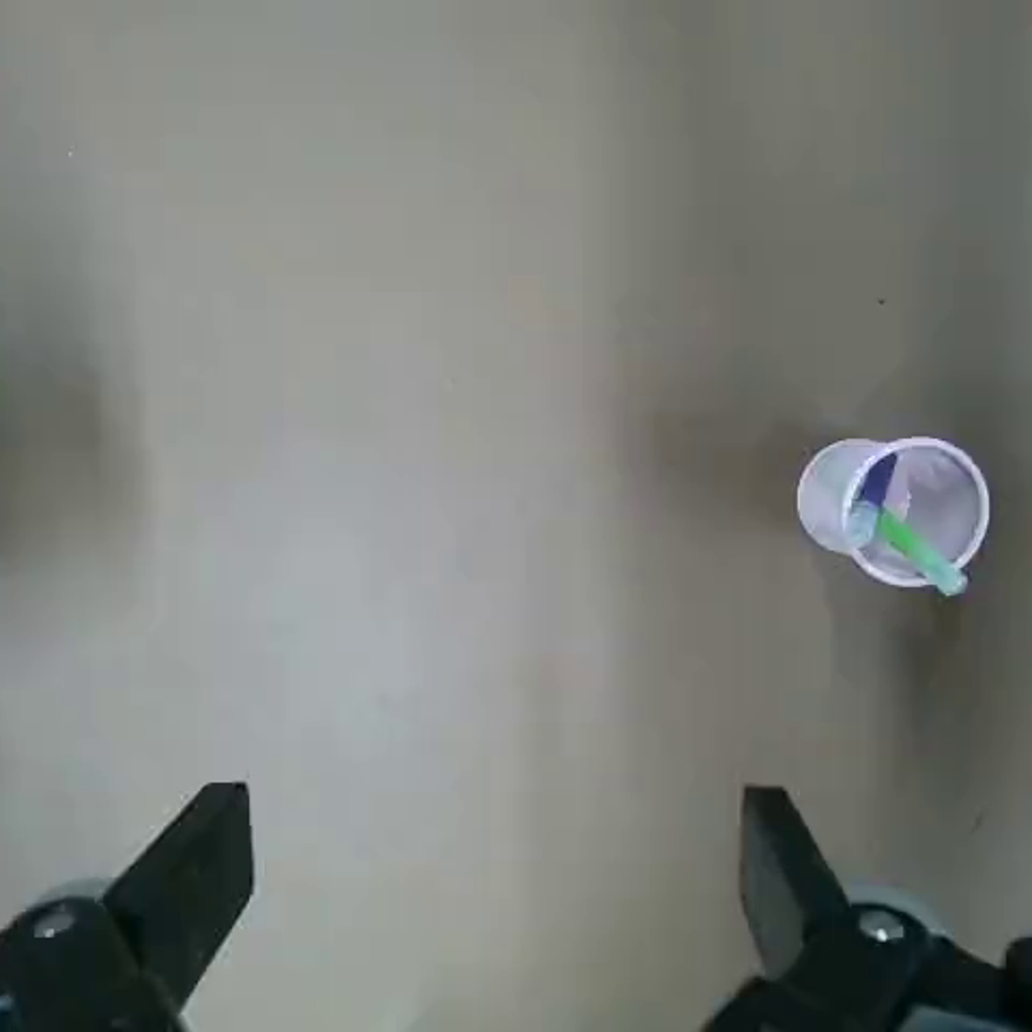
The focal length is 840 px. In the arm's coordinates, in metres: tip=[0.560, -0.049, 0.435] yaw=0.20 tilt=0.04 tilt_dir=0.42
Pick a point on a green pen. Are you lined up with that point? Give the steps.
Green pen: pixel (916, 551)
Going straight down, the gripper lands at: (517, 527)
Gap right in the picture ≈ 0.238 m
Gap up in the picture ≈ -0.004 m
Picture right, in the arm's axes = (cos(yaw), sin(yaw)) = (cos(0.20), sin(0.20)) = (0.980, 0.199)
Picture up, in the arm's axes = (-sin(yaw), cos(yaw)) = (-0.199, 0.980)
Move = gap right × picture right + gap up × picture up = 0.238 × (0.980, 0.199) + (-0.004) × (-0.199, 0.980) = (0.234, 0.043) m
Target = tip + move = (0.560, -0.049) + (0.234, 0.043) = (0.794, -0.006) m
Distance to move = √(0.234² + 0.043²) = 0.238 m
Lined up (within 0.02 m)? 0.238 ≥ 0.02, so no
